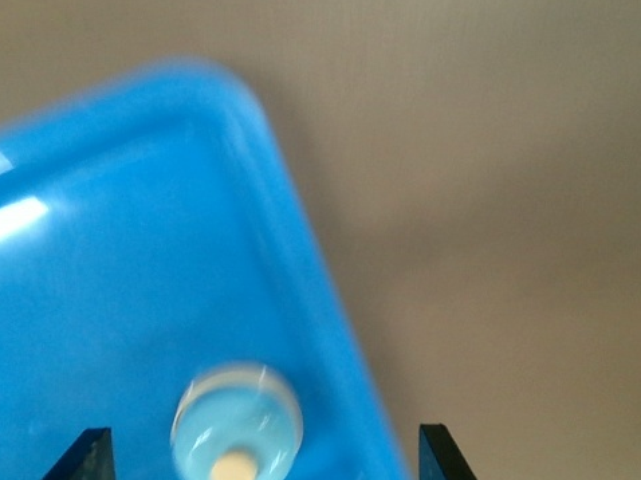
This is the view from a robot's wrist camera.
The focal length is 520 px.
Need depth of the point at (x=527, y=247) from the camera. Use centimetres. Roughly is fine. around 26 centimetres
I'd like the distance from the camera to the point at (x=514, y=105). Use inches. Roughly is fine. around 10 inches
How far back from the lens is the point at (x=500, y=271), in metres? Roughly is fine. around 0.26 metres
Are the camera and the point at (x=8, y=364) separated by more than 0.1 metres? yes
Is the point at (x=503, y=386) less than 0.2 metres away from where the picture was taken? no
